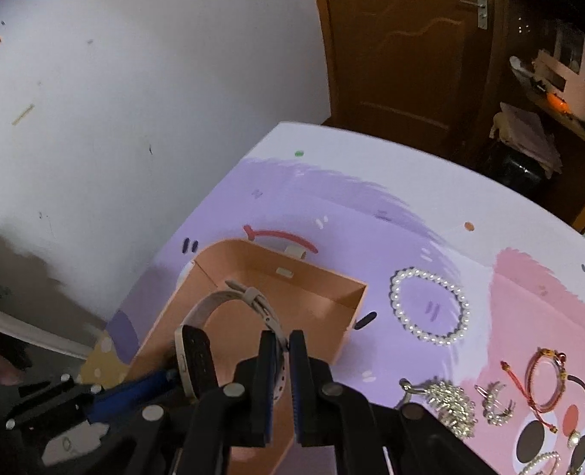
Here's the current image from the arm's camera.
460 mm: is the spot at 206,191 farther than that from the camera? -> yes
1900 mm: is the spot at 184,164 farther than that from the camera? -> no
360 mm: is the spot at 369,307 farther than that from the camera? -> no
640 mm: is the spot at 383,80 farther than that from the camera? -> yes
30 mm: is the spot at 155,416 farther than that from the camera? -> yes
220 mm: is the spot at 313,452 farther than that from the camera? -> no
